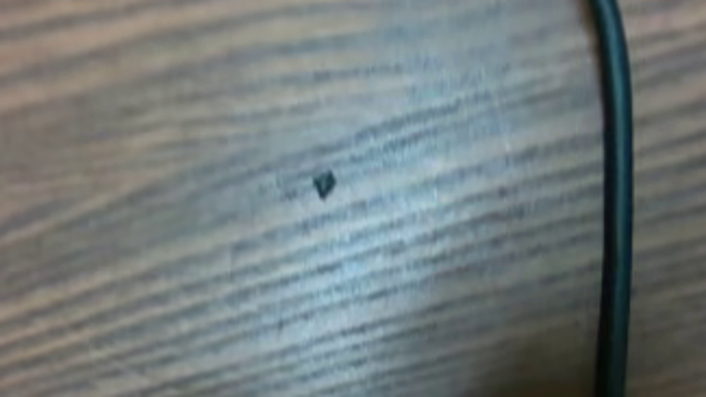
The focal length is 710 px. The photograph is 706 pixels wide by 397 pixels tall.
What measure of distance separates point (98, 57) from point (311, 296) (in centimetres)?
6.4

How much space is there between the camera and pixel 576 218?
4.95 inches

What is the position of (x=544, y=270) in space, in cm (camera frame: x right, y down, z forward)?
(3.4, 1.3, 12.5)

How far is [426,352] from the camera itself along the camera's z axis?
4.96 inches

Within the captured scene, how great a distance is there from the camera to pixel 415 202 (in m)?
0.130

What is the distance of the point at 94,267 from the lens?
0.136 m

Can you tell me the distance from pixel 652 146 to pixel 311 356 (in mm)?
72

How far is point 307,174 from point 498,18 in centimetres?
4.6

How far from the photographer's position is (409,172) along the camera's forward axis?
0.430ft

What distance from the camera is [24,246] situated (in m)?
0.139

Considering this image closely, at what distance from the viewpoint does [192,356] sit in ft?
0.431

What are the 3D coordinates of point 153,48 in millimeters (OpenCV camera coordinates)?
(-39, -29, 141)

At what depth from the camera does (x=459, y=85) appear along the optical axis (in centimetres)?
13.2

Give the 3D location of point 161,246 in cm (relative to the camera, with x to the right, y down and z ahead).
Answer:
(-3.7, 0.9, 13.5)

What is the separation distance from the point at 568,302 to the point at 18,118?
0.112 metres

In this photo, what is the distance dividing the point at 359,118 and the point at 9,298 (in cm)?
7.7

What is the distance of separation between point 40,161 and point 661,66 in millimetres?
120

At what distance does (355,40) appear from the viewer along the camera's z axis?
0.136 metres
